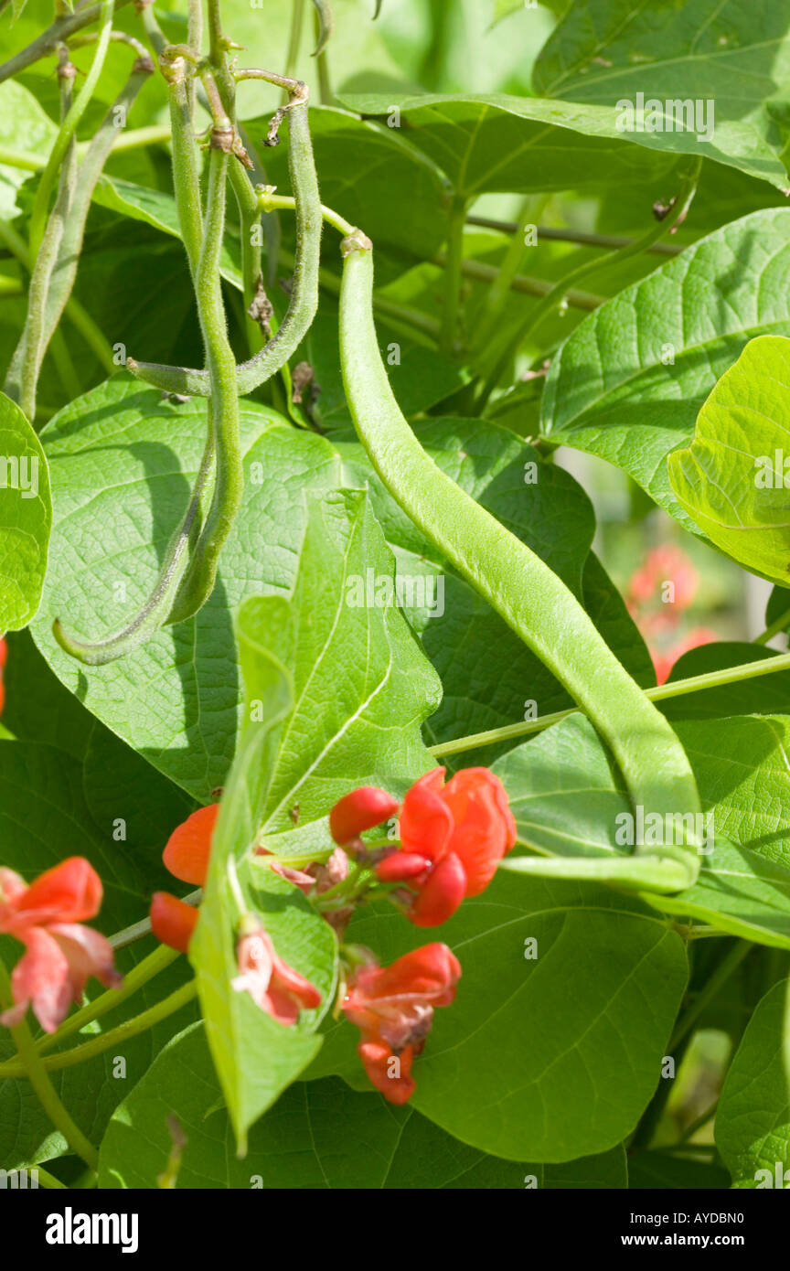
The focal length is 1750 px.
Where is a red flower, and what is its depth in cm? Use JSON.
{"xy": [450, 840], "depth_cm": 39.0}
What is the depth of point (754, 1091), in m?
0.464
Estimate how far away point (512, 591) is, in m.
0.438
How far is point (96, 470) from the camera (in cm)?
50.7
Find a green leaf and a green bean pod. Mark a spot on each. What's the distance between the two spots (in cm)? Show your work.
Green leaf: pixel (303, 776), depth ~ 42.3 cm
Green bean pod: pixel (513, 586), depth ~ 43.8 cm
Gap in the image plane ~ 7.0 cm
Depth gap = 43.8 - 42.3 = 1.5 cm
Total distance = sqrt(gap in the image plane**2 + depth gap**2) = sqrt(7.0**2 + 1.5**2) = 7.2 cm
